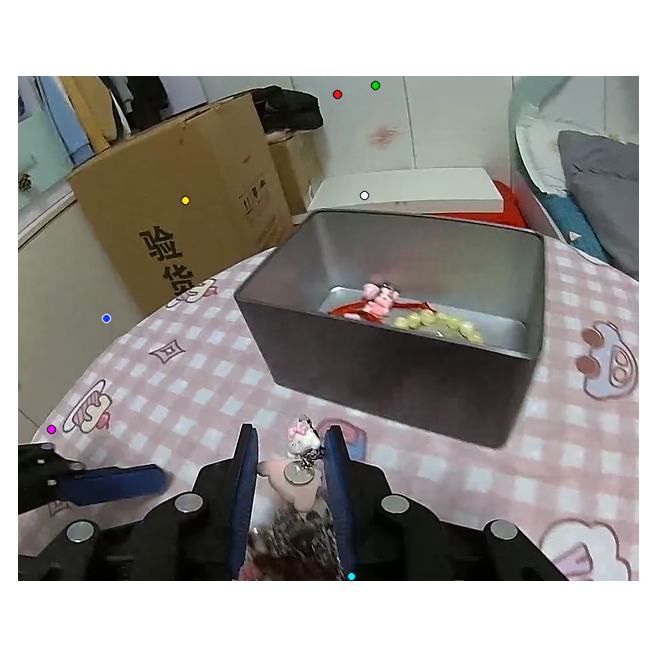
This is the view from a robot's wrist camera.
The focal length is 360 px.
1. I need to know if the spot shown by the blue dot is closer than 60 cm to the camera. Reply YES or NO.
NO
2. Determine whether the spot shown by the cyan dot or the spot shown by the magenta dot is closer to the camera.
the spot shown by the cyan dot
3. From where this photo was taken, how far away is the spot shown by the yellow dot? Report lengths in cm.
71.7 cm
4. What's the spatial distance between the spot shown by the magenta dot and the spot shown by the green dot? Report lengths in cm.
131.9 cm
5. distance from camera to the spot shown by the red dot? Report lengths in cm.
110.4 cm
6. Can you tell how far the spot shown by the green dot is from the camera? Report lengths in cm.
105.6 cm
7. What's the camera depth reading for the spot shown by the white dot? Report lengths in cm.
113.3 cm
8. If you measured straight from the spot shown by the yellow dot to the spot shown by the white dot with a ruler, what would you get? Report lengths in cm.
61.8 cm
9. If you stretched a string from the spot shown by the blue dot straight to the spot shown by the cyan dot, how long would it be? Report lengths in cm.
106.1 cm
